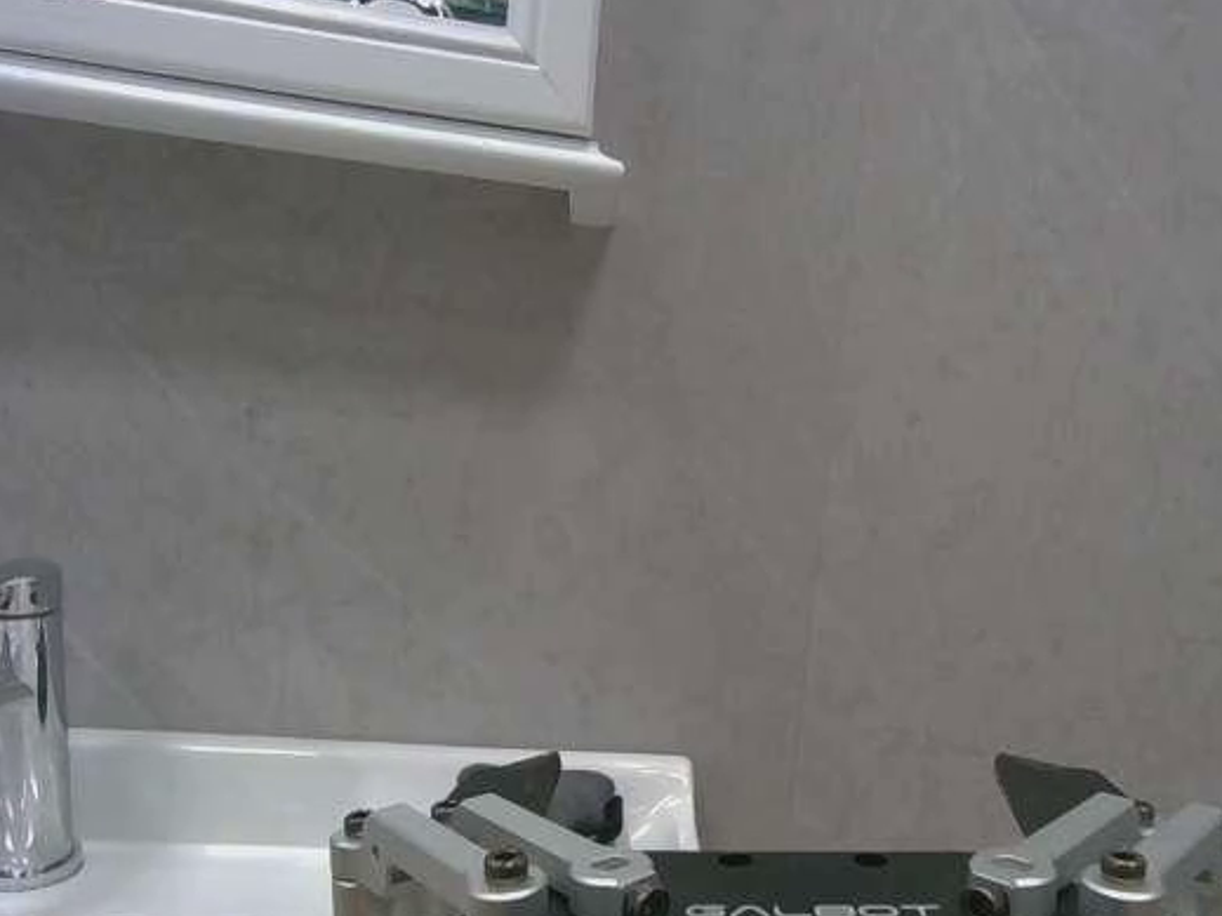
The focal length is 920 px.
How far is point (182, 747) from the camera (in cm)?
59.4
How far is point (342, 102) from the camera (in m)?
0.477
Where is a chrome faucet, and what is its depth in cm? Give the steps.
Position in the image: (36, 848)
Edge pixels: (37, 561), (37, 886)
Size in the image = 886 - 561 = 325 px
Actual size: about 19.5 cm
Distance from the camera = focal length * actual size / size in the image = 920 * 19.5 / 325 = 55.2 cm
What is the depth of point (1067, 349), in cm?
66.1
